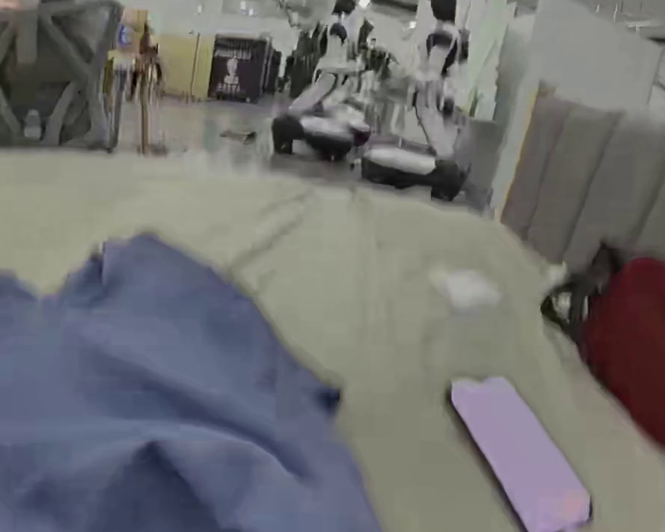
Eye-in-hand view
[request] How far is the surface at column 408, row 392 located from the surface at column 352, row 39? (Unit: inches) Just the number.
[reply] 143.3
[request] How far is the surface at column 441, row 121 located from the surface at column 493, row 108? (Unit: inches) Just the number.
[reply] 25.7
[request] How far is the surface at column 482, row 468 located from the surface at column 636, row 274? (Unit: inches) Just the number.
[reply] 13.1
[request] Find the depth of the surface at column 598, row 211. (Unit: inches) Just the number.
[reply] 26.2
